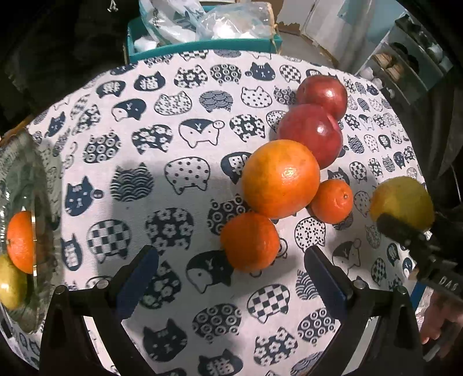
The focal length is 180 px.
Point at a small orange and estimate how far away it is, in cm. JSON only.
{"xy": [249, 239], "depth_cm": 11.2}
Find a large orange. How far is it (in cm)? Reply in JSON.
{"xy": [280, 180], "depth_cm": 11.2}
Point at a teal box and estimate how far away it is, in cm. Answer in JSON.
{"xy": [200, 44], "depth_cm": 24.7}
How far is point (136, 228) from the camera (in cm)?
12.4
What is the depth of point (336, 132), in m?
0.139
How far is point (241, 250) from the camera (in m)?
0.112
